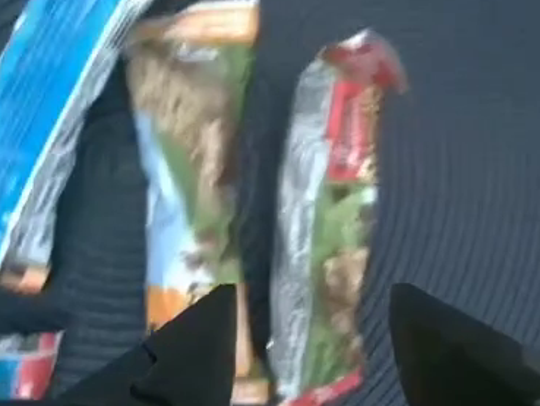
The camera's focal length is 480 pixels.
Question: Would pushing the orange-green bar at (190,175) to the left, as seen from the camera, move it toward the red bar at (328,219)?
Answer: no

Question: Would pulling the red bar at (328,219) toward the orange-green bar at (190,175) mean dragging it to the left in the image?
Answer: yes

